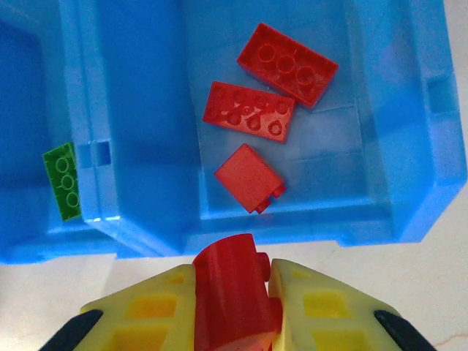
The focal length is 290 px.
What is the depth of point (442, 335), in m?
0.199
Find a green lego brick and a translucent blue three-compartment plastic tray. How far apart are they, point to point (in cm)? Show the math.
Green lego brick: pixel (59, 160), depth ≈ 25.2 cm
Translucent blue three-compartment plastic tray: pixel (111, 77), depth ≈ 14.2 cm
Difference in the image plane ≈ 9.9 cm
Depth difference = 25.2 − 14.2 = 11.0 cm
Total distance = √(difference in the image plane² + depth difference²) = √(9.9² + 11.0²) = 14.8 cm
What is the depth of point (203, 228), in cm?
19.8
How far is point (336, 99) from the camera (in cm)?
21.1
